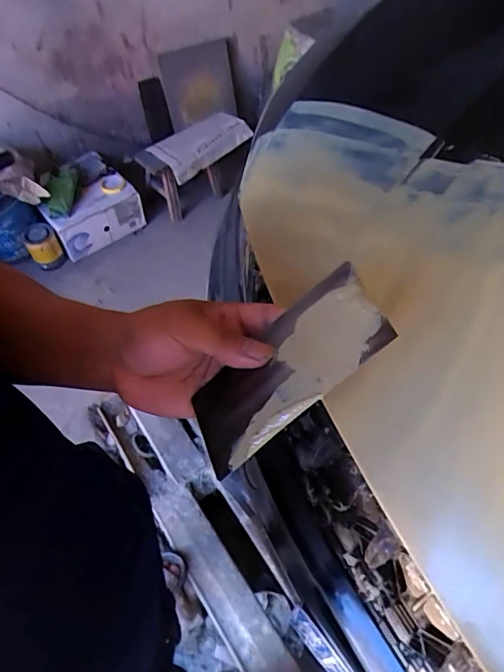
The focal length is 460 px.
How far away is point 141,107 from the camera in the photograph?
5.692 ft

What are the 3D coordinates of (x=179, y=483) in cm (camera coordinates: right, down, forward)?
(-20.2, 41.0, 128.5)

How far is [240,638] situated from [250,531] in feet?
0.805

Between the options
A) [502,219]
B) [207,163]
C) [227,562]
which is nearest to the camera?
[502,219]

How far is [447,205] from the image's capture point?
408 millimetres

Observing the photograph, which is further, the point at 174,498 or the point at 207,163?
the point at 207,163

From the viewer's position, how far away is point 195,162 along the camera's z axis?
161.9 cm

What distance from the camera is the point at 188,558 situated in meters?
1.178

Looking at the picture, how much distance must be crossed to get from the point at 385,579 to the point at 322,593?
18.8 centimetres

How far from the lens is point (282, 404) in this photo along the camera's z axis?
0.855 feet

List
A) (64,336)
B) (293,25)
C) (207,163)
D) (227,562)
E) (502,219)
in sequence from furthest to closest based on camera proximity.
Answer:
1. (207,163)
2. (293,25)
3. (227,562)
4. (502,219)
5. (64,336)

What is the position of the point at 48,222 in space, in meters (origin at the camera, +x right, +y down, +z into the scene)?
(-0.713, -0.397, 1.614)

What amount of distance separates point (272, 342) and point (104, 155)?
1776 millimetres

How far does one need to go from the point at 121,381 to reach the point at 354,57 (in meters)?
0.553

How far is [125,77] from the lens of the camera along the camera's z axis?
162.0cm

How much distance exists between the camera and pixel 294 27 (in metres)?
1.388

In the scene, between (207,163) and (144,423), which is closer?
(144,423)

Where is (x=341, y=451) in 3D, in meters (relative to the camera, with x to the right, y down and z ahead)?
(0.089, 0.114, 0.459)

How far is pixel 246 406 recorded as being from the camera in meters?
0.284

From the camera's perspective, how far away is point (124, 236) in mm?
1750

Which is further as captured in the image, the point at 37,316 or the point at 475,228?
the point at 475,228

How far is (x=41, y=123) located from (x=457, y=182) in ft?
5.277

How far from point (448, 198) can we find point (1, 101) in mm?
1592
